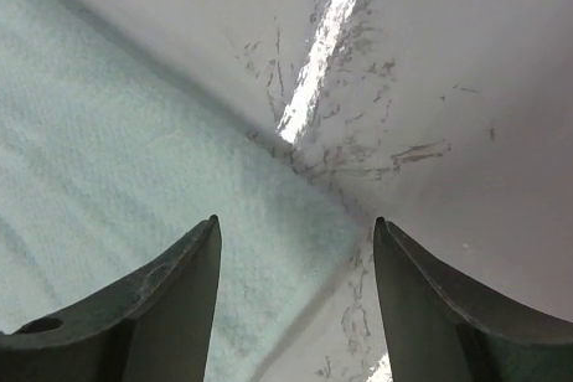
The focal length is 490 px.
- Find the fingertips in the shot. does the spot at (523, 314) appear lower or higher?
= lower
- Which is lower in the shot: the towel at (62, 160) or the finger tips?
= the finger tips
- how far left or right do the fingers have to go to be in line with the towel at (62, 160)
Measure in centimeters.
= 11.0 left
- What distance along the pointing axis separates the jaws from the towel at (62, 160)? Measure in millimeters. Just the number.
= 70
